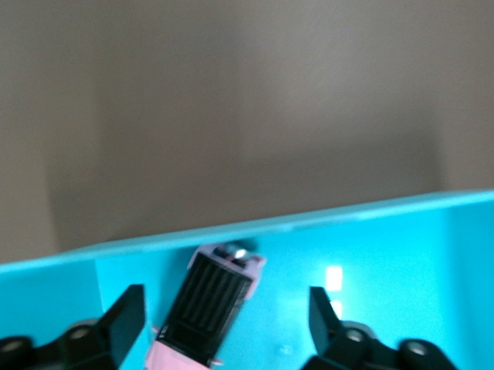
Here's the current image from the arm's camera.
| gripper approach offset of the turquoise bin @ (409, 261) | 0.072 m. |
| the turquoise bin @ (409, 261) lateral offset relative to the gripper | 0.140 m to the right. |
